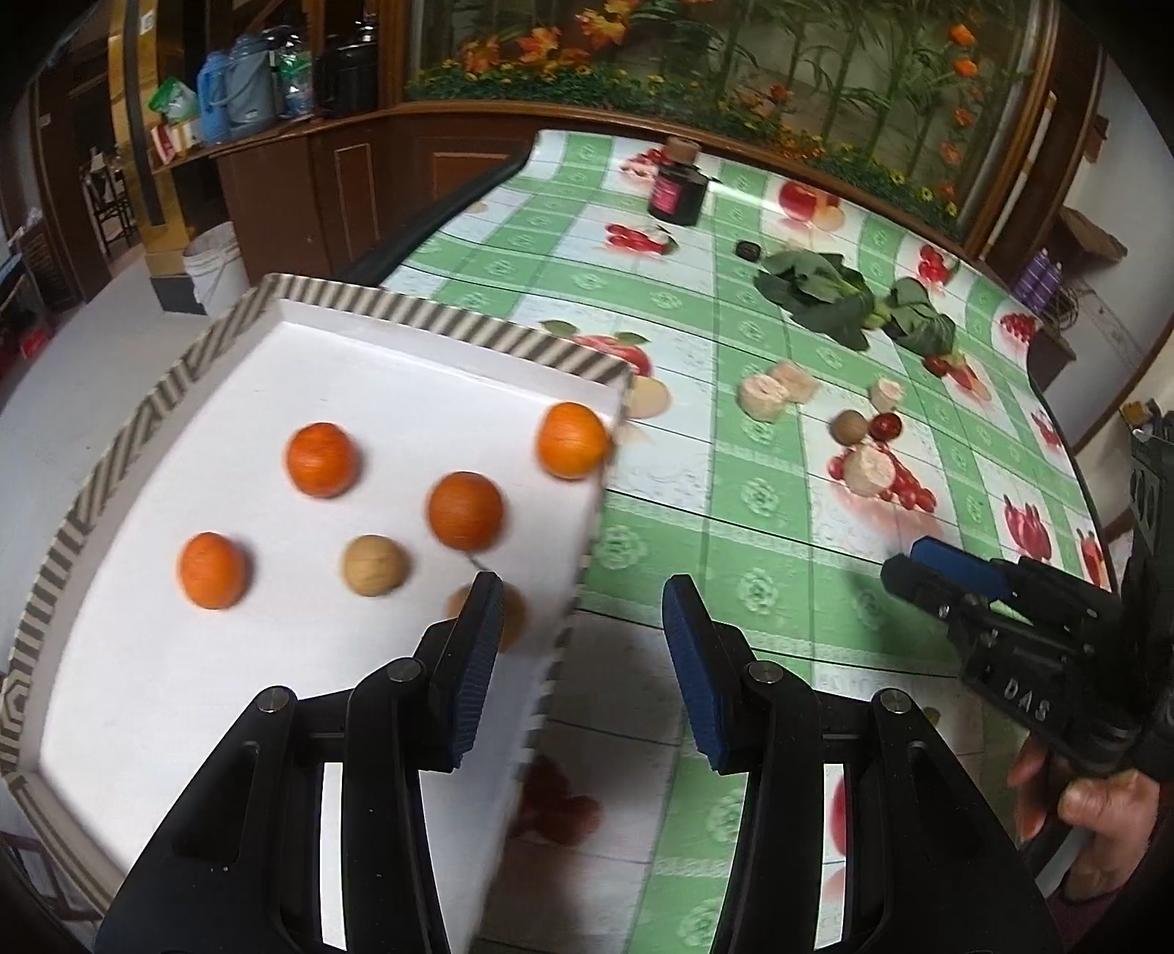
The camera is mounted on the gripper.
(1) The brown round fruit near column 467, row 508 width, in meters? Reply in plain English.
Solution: The span of the brown round fruit near column 467, row 508 from edge to edge is 0.029 m.
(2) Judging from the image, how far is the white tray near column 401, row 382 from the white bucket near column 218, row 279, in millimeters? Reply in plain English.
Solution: Between the white tray near column 401, row 382 and the white bucket near column 218, row 279, the distance is 1692 mm.
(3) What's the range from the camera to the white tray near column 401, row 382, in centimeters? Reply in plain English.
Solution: From where the picture was taken, the white tray near column 401, row 382 is about 21.8 cm away.
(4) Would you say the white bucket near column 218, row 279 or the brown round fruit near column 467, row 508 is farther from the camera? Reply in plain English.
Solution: Given the white bucket near column 218, row 279 and the brown round fruit near column 467, row 508, the farther one from the lens is the white bucket.
